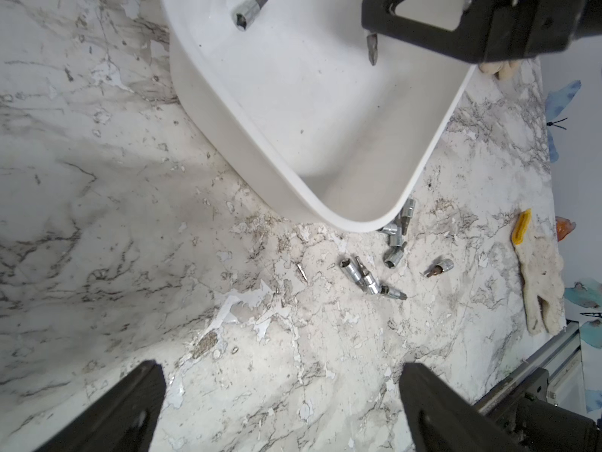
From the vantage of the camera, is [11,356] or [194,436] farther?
[194,436]

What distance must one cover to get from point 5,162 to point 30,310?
0.212 feet

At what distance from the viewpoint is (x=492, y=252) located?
36.4 cm

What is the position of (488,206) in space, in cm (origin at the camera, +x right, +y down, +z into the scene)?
(25.2, -2.5, 36.6)

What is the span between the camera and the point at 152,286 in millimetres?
135

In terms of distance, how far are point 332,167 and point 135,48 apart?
0.494 feet

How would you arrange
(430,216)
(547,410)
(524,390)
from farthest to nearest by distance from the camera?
(524,390) > (547,410) > (430,216)

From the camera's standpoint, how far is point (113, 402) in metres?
0.067

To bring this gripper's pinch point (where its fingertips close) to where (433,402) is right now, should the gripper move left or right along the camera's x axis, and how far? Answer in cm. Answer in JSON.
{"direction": "right", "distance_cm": 4.7}

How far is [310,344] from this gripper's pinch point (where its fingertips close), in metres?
0.104

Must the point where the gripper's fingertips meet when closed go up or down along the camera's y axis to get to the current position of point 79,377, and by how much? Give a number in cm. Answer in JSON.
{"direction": "down", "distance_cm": 1.8}

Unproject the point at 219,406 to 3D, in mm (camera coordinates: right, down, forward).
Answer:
(-51, 105, 151)

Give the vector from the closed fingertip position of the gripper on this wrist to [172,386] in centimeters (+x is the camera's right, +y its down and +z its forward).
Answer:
(-6.6, 3.4, 4.3)

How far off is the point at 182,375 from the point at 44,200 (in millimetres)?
111

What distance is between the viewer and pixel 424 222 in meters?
0.282

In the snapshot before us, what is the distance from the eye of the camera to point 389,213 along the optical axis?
14.9 cm

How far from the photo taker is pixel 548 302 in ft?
1.439

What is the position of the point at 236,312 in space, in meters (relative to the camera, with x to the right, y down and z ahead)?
(-0.043, 0.053, 0.161)

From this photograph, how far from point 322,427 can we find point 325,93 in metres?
0.246

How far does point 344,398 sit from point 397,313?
3.49 inches

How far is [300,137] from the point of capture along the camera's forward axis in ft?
0.645

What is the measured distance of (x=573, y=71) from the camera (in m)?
0.522

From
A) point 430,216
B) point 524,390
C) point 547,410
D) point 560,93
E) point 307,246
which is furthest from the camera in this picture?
point 560,93

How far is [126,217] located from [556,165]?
0.743 m

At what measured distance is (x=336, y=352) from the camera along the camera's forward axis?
205 millimetres

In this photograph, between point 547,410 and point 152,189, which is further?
point 547,410

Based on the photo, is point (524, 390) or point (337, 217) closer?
point (337, 217)
